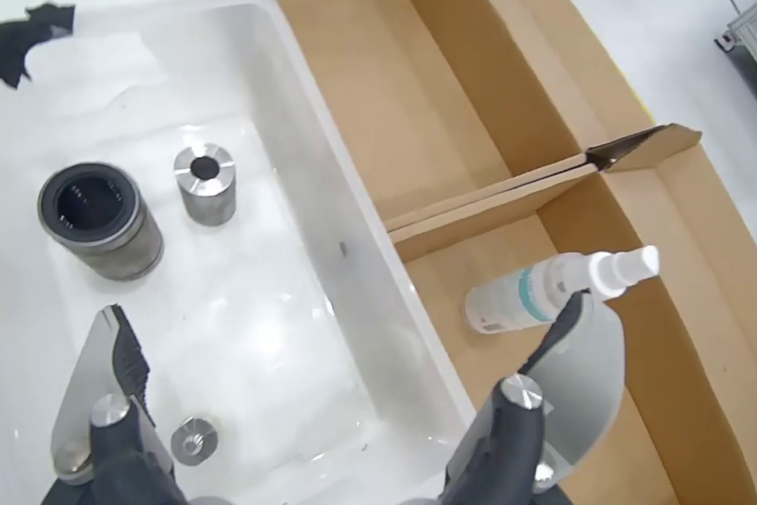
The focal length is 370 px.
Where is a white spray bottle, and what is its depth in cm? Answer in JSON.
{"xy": [547, 290], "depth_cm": 21.5}
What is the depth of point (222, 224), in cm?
28.0
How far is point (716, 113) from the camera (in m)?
1.575
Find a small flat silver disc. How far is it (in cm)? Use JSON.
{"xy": [194, 442], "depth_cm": 19.7}
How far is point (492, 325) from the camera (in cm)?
27.5
